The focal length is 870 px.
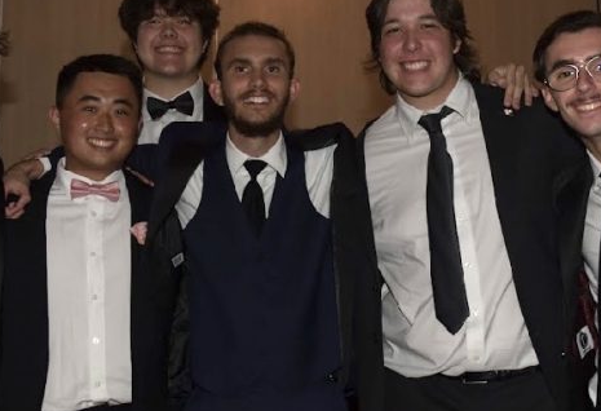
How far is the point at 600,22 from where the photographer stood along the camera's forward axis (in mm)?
2184

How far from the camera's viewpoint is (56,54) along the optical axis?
4.84 m

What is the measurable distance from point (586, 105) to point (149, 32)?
1.87m

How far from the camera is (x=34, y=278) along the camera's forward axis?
231 centimetres

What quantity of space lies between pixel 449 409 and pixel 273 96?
37.9 inches

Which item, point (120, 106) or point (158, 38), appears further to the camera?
point (158, 38)

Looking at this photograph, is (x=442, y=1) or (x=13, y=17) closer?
(x=442, y=1)

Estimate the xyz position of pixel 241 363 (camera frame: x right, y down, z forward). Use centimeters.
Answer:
(-15, 41, 228)

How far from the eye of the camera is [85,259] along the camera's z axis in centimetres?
237

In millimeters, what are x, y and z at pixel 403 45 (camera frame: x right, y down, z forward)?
(294, -454, 2438)

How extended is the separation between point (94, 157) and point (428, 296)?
3.27 feet

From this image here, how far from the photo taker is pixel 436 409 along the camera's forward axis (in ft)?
7.37

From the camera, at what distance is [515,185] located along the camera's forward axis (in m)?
2.29

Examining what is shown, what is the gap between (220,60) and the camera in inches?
99.0

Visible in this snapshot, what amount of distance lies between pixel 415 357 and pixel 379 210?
417mm

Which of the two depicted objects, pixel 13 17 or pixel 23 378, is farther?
pixel 13 17

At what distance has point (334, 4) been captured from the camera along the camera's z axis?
16.4ft

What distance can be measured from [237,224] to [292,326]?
31cm

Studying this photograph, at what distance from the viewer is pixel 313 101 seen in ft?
16.4

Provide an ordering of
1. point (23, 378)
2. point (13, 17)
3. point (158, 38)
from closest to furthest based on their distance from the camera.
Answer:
point (23, 378)
point (158, 38)
point (13, 17)

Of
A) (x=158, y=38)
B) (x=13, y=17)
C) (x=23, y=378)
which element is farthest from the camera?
(x=13, y=17)

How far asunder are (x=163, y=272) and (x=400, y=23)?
968mm

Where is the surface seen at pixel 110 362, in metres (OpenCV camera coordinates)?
(-0.50, 0.41, 2.32)
